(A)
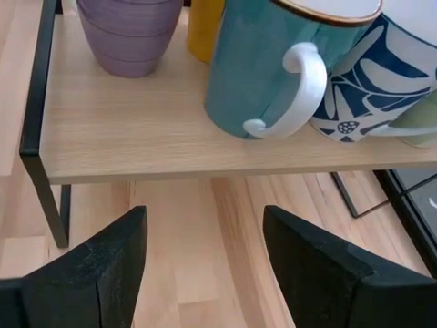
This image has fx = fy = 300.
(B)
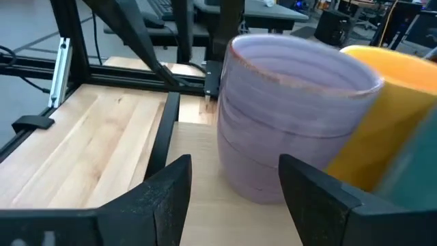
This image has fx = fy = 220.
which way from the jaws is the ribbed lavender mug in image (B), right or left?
right
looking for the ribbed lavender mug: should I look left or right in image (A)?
left
